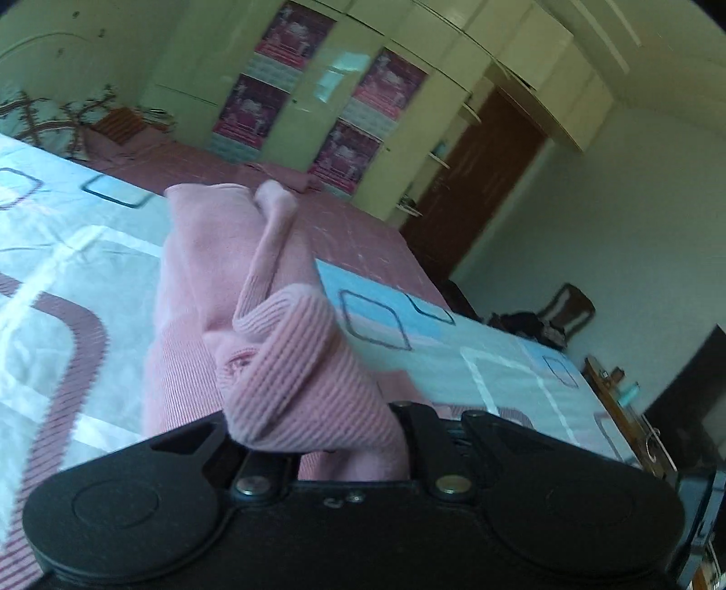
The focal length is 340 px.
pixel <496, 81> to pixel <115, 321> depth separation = 6.9 feet.
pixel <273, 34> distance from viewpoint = 5.4 feet.
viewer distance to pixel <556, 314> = 7.5 feet.
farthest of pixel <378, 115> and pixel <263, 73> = Pixel <378, 115>.
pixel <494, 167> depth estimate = 9.7 feet.
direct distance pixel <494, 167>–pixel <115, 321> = 11.4 feet.
